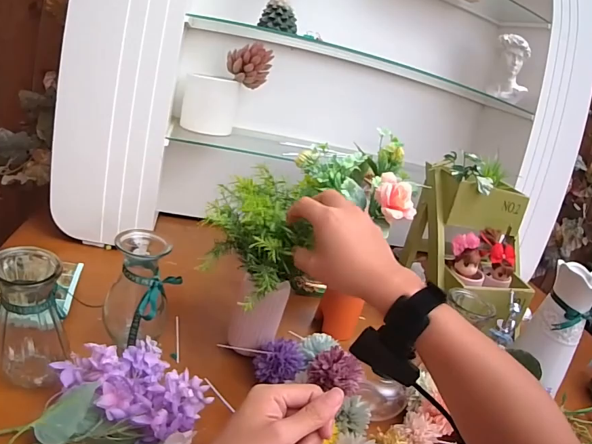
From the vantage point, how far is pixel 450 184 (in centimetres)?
67.5

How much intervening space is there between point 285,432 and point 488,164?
613 mm

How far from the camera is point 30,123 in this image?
0.688 metres

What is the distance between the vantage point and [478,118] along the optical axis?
942 millimetres

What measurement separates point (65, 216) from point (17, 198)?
0.953ft

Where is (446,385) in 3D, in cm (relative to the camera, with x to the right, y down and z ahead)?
(13.1, 13.5, 31.5)

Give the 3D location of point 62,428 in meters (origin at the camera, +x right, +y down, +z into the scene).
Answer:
(-0.193, 0.187, 0.291)

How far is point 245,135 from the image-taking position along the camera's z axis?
2.471ft

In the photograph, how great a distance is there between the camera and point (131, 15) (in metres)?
0.532

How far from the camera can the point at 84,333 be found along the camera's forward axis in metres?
0.502

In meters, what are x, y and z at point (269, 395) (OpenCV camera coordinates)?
(-0.015, 0.132, 0.298)

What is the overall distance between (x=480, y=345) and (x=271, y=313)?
28.1 centimetres

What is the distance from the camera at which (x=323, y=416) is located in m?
0.286

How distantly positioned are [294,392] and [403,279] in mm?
131

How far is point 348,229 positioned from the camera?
1.263 ft

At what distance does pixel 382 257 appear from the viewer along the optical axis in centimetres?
37.0
